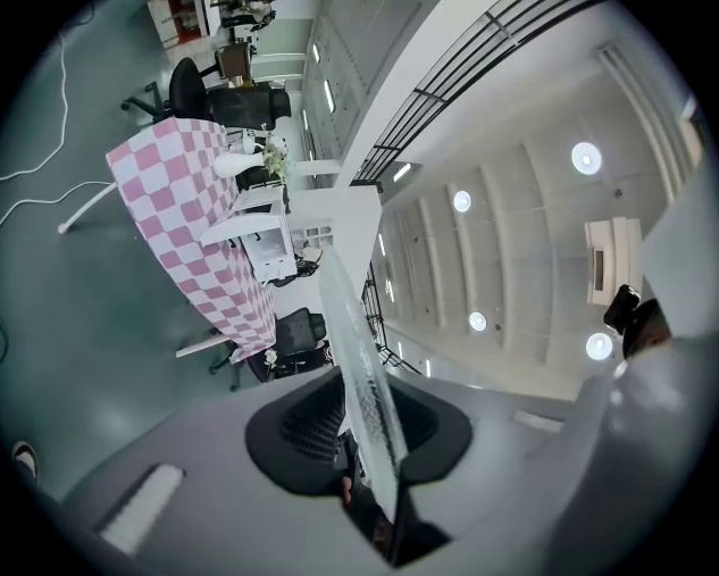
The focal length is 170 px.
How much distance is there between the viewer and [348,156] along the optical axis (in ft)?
9.630

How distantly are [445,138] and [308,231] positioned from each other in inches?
138.35

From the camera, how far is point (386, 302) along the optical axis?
671.9cm

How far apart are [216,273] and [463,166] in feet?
16.547

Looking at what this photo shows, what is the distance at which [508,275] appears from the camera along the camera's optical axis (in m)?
3.061

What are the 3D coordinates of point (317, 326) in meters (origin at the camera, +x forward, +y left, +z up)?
(1.996, 0.502, -0.463)

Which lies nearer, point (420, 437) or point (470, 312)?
point (420, 437)

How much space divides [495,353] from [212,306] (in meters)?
5.216

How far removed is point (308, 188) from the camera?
4.121 metres

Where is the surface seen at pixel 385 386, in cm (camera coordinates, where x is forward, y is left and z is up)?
(8.6, -1.4, -5.4)

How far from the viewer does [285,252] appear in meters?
0.887

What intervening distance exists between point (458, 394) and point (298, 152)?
5358 millimetres

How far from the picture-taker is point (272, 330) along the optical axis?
1067mm

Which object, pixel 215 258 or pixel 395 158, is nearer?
pixel 215 258

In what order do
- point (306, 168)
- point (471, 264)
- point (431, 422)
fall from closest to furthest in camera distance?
1. point (431, 422)
2. point (306, 168)
3. point (471, 264)

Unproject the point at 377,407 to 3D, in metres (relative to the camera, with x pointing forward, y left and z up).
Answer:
(0.082, -0.010, -0.064)

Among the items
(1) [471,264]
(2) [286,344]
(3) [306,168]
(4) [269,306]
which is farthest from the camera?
(1) [471,264]

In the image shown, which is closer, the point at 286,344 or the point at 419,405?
the point at 419,405

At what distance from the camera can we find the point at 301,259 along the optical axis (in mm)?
3333

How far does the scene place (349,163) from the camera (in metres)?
3.166

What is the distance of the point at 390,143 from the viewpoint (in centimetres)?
292.3

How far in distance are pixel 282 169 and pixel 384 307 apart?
20.874ft

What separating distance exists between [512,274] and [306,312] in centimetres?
404.6
